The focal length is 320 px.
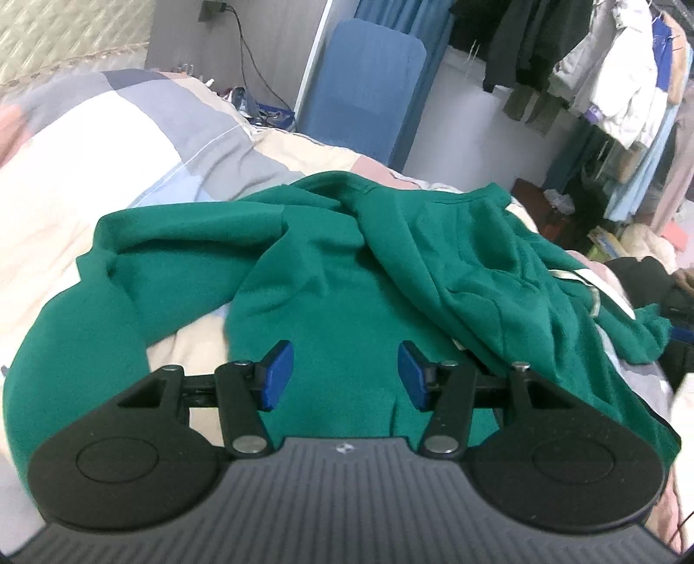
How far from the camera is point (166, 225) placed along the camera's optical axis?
0.24m

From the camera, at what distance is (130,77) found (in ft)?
1.14

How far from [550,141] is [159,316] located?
235.1cm

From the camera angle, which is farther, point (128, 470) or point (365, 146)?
point (365, 146)

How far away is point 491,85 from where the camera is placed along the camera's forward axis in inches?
38.74

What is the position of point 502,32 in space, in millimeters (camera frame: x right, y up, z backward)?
(575, 899, -849)

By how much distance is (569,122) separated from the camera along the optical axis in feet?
5.19

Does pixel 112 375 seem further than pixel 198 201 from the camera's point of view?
No

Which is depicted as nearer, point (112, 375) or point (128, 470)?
point (128, 470)

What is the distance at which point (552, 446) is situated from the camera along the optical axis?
0.167 feet

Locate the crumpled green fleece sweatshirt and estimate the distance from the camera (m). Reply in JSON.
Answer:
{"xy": [347, 278], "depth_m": 0.323}

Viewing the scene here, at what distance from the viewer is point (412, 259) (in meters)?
0.32

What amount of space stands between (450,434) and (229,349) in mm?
221

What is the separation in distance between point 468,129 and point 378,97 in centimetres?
106.5

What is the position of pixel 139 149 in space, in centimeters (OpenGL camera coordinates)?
(-25.6, 15.5, -32.1)

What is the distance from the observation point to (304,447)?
0.06m

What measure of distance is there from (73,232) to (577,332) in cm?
59.8

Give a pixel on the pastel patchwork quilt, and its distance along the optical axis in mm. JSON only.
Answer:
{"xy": [130, 143], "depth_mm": 313}

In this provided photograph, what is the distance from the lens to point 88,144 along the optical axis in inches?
10.58
